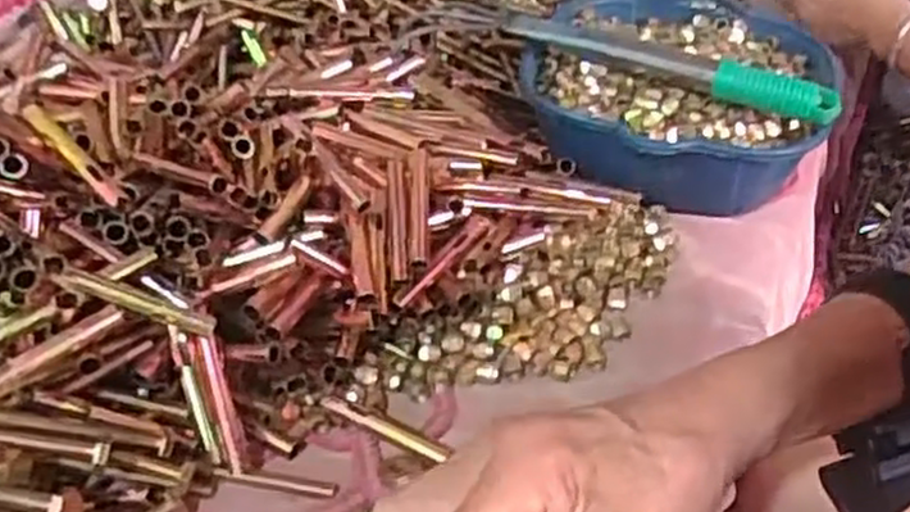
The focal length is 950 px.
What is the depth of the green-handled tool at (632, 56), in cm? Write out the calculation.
Edges: (441, 6), (840, 110)
Real span across the view ≈ 30.3 cm
Apparent span = √((840 - 441)² + (110 - 6)²) = 412 px
Distance from the camera = focal length · real span / apparent span = 950 · 30.3 / 412 = 69.9 cm
